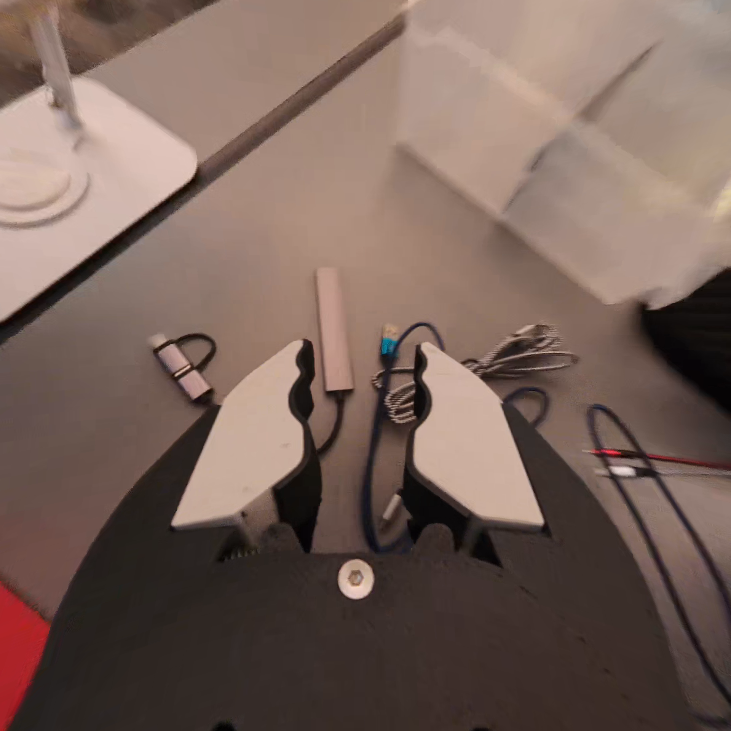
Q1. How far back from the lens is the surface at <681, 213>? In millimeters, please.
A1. 197 millimeters.

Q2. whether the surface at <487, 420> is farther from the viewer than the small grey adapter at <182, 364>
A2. No.

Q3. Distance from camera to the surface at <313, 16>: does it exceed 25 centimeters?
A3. Yes.

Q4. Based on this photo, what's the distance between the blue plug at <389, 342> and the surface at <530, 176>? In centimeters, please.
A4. 17.7 centimeters.

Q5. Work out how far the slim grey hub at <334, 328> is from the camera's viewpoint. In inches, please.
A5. 9.7 inches.

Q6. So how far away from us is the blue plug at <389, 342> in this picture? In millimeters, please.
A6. 244 millimeters.

